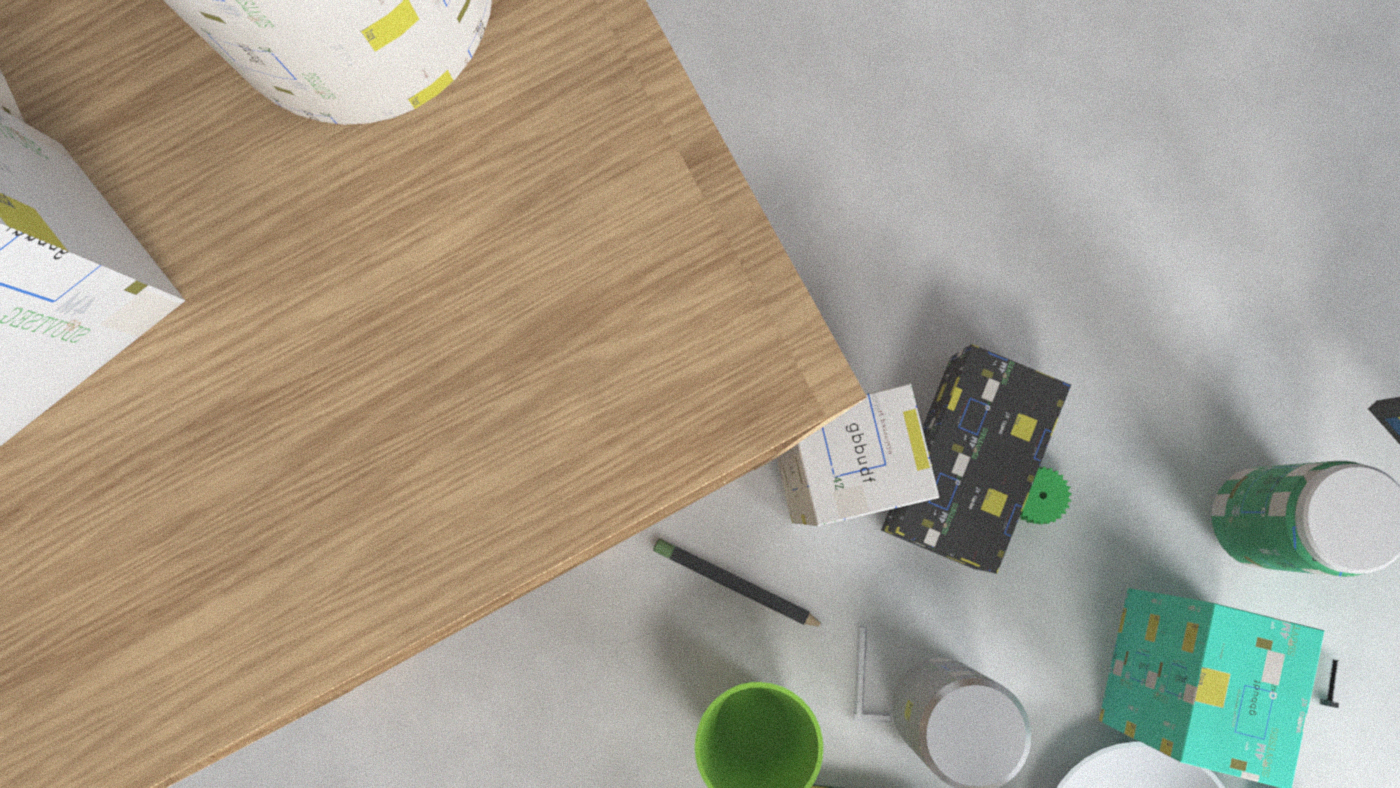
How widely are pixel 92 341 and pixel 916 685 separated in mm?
611

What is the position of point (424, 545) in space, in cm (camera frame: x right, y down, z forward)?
(-8.3, 4.6, 43.1)

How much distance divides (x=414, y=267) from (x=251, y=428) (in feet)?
0.227

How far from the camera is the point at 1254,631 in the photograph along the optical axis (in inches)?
31.58

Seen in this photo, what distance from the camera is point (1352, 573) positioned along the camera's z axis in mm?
838

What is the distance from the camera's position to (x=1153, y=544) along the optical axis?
3.175ft

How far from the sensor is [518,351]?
436mm

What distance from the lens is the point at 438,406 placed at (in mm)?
435

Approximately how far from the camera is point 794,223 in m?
0.985

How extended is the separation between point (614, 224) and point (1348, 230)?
2.376ft

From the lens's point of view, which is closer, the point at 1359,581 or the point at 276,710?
the point at 276,710

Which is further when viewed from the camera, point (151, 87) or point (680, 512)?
point (680, 512)

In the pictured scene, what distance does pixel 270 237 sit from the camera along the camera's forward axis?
0.439m

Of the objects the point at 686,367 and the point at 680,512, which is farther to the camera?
the point at 680,512

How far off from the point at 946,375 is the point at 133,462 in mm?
624

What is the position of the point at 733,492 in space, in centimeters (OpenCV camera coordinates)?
(2.3, 6.7, 96.9)

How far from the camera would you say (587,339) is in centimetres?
43.7
